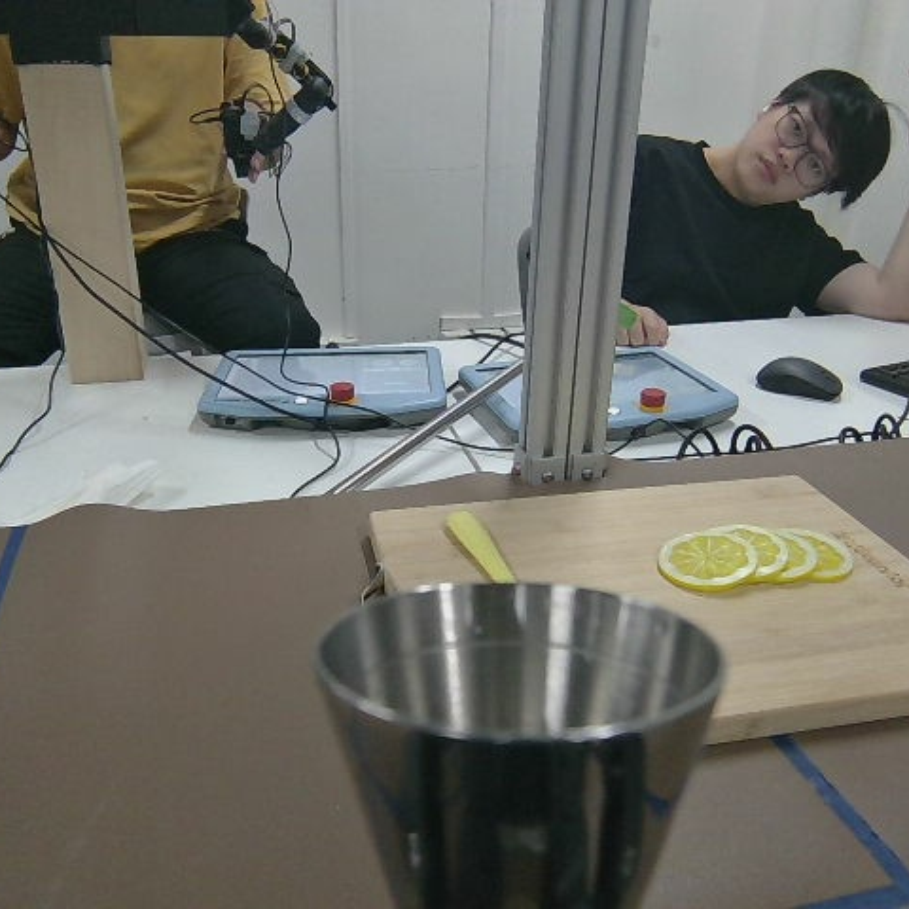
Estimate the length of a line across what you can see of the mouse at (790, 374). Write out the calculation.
Actual size ~ 10.4 cm
Edges: (759, 370), (841, 383)
Size in pixels = sqrt((841 - 759)**2 + (383 - 370)**2) = 83 px
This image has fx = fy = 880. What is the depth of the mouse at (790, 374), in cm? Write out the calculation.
Depth = focal length * actual size / size in pixels = 880 * 10.4 / 83 = 110.3 cm
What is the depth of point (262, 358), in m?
1.180
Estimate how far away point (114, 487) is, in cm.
86.1
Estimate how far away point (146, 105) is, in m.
1.457
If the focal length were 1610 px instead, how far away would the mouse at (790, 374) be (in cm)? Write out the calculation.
Depth = focal length * actual size / size in pixels = 1610 * 10.4 / 83 = 201.7 cm
